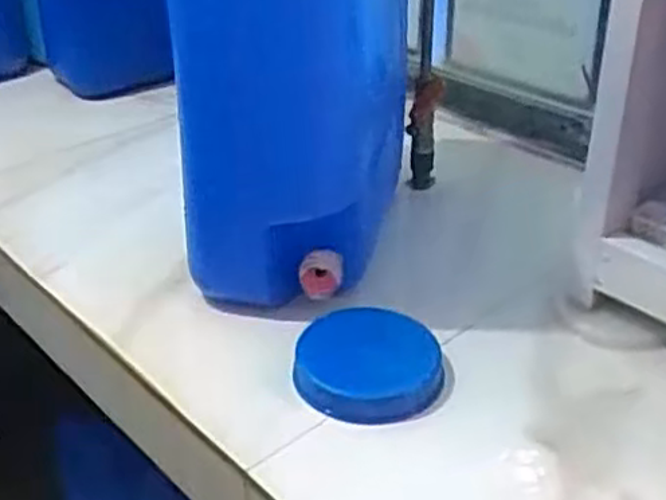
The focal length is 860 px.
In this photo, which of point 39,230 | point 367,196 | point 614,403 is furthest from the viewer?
point 39,230

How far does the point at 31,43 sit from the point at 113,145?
0.332 metres

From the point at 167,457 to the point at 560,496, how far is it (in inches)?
12.74

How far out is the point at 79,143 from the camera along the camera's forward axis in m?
1.151

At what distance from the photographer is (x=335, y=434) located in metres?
0.675

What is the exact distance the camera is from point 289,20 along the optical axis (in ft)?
2.252

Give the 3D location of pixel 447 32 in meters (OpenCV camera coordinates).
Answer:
(0.148, -0.280, 1.102)

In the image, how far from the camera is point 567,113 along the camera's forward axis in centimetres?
104.3

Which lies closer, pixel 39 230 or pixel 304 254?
pixel 304 254

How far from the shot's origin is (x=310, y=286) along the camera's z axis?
0.778m

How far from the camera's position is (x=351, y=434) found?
0.678 meters

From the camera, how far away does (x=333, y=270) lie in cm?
76.9

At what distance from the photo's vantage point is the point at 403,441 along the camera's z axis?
670 millimetres

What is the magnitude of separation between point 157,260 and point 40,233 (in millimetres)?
151

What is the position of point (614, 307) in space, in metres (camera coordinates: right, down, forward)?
(0.242, 0.048, 0.768)

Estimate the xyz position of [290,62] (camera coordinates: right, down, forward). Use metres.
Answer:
(-0.035, -0.157, 0.708)

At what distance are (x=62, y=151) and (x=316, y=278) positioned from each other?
1.763 ft

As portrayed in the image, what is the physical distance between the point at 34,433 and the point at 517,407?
0.918 meters

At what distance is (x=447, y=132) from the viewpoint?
3.651 ft

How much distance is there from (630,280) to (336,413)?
0.279 meters

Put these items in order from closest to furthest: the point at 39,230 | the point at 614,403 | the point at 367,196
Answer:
the point at 614,403 → the point at 367,196 → the point at 39,230

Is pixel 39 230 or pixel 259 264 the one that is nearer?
pixel 259 264

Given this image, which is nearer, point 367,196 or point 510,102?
point 367,196
